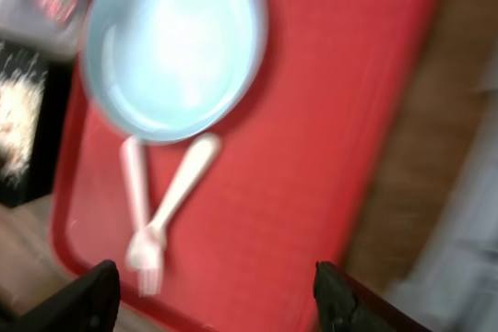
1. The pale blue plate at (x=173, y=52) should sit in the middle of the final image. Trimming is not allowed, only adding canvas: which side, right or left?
left
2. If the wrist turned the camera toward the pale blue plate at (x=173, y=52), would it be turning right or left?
left
